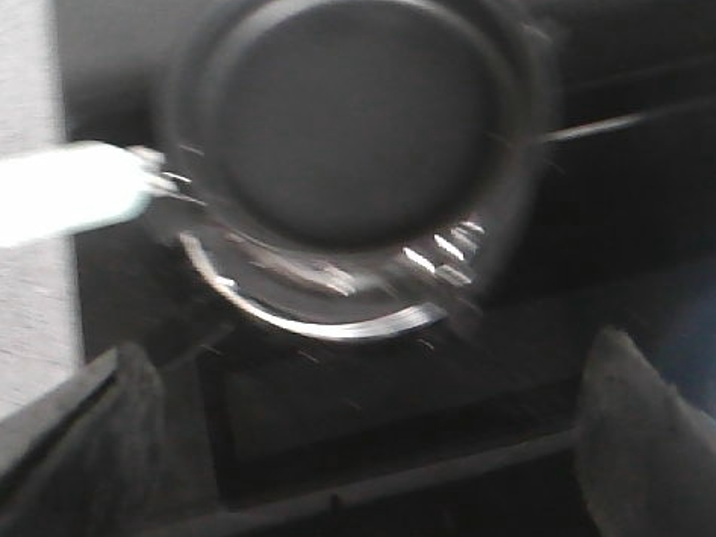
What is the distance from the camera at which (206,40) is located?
34.1 cm

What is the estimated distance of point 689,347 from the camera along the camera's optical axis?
35.7cm

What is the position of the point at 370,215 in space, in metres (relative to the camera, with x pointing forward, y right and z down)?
(0.335, 0.005, -0.024)

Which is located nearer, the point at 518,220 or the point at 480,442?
the point at 480,442

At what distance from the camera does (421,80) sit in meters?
0.34

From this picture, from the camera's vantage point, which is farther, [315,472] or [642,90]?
[642,90]

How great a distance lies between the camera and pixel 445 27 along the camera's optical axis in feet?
1.15

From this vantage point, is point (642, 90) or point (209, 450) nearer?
point (209, 450)

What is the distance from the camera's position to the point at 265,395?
362mm

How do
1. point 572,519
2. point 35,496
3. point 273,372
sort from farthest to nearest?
point 273,372, point 572,519, point 35,496

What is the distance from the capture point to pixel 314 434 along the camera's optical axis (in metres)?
0.35

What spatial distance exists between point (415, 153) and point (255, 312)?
0.11 metres

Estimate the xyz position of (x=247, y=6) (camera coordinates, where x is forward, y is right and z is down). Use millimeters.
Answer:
(350, -52, -124)

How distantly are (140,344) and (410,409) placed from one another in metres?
0.14

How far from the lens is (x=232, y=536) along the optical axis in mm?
340

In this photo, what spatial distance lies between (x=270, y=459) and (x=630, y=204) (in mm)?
222

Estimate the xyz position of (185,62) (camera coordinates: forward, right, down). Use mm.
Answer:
(332, -77, -92)

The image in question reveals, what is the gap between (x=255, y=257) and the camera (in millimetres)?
368

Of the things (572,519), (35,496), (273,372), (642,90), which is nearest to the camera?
(35,496)

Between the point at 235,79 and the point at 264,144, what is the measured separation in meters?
0.04

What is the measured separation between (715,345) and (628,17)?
0.20m

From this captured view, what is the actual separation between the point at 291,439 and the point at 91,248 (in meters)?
0.15

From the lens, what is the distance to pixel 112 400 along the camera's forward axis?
95 millimetres
